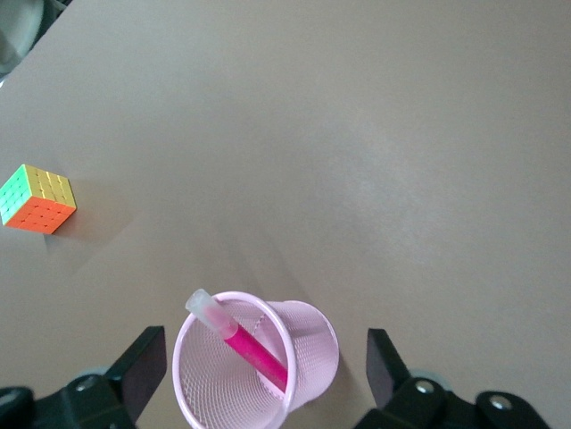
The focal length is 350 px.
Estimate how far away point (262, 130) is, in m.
0.36
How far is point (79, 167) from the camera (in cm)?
48.9
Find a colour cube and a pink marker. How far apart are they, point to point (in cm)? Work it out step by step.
Colour cube: pixel (37, 197), depth: about 42.3 cm
Pink marker: pixel (209, 312), depth: about 21.7 cm
Difference in the image plane: about 27.4 cm
Depth difference = 42.3 - 21.7 = 20.6 cm
Distance = sqrt(difference in the image plane^2 + depth difference^2) = sqrt(27.4^2 + 20.6^2) = 34.3 cm
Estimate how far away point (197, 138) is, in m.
0.40
